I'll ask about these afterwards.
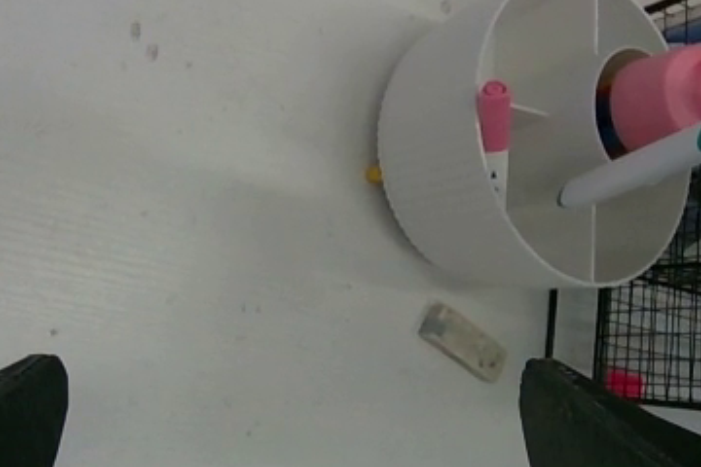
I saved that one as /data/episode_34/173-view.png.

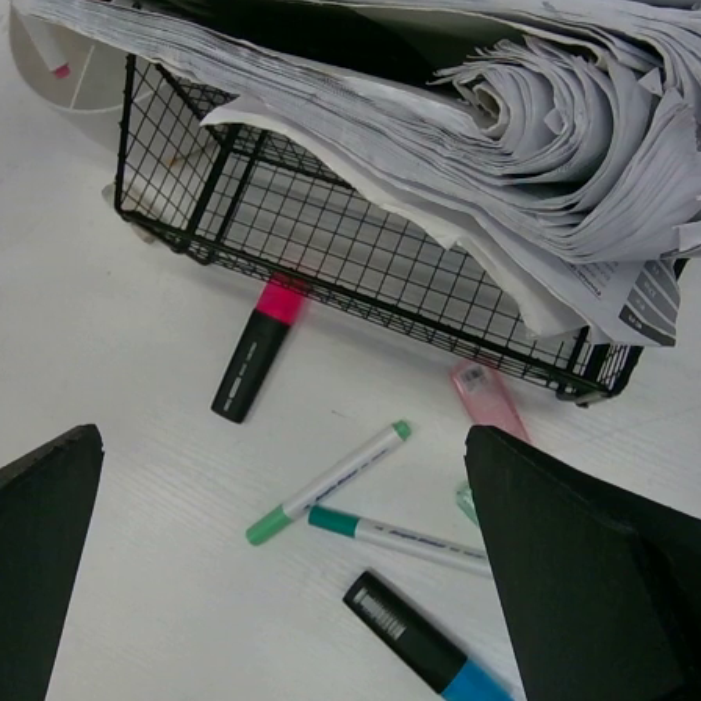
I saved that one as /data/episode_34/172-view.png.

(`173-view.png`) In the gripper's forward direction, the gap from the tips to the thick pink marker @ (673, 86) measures 6.4 inches.
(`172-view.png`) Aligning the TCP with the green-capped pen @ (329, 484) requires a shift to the right.
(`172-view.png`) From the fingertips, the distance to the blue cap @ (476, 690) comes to 10.6 inches.
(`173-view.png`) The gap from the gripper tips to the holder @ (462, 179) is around 7.8 inches.
